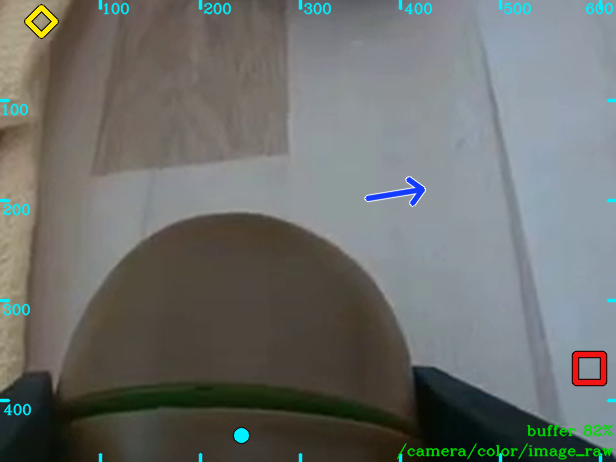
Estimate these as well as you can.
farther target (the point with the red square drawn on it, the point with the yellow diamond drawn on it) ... the point with the yellow diamond drawn on it
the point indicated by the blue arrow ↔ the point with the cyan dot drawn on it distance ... 8.6 cm
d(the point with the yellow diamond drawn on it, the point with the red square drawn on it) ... 13.1 cm
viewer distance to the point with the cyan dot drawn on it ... 8.2 cm
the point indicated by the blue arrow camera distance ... 15.6 cm
